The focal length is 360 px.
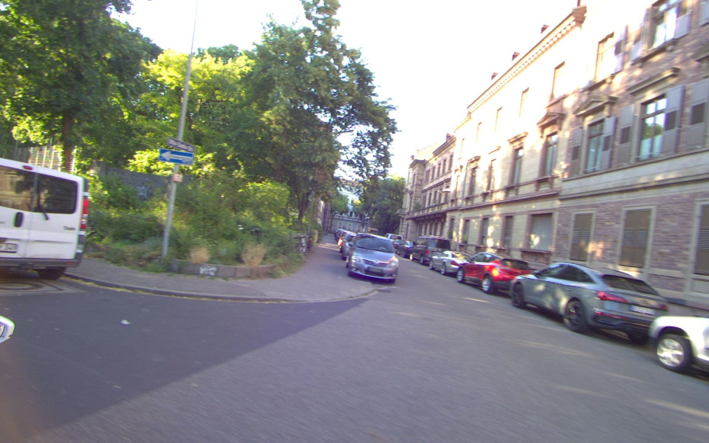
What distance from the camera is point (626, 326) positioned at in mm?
7997

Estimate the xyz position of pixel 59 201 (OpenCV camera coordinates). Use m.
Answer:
(-5.38, -0.52, 6.61)

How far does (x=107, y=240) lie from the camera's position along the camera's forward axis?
393 inches

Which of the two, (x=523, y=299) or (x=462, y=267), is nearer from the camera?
(x=523, y=299)

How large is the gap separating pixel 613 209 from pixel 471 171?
637 inches

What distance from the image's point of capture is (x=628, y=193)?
45.3ft

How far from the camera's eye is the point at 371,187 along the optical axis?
80.5 feet

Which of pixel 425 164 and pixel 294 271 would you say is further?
pixel 425 164

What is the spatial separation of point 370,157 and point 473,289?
404 inches

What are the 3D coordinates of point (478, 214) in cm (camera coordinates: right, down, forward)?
(922, -122, 2756)

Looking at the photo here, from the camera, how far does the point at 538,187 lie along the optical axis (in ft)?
65.2

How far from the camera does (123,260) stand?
899 cm

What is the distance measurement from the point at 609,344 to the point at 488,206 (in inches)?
736

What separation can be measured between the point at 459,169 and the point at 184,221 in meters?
26.2

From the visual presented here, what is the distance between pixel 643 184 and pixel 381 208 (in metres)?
51.9

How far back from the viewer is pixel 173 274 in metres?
8.67

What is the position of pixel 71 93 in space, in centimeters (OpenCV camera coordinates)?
(-981, -458, 1255)

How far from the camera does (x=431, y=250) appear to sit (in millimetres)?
24665

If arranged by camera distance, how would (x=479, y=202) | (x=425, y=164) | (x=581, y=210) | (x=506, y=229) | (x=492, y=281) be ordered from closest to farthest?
(x=492, y=281) → (x=581, y=210) → (x=506, y=229) → (x=479, y=202) → (x=425, y=164)

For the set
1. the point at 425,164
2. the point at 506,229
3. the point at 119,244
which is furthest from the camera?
the point at 425,164

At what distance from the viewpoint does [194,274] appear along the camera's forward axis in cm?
871

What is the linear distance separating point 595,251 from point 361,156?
48.4ft

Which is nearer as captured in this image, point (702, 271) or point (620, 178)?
point (702, 271)
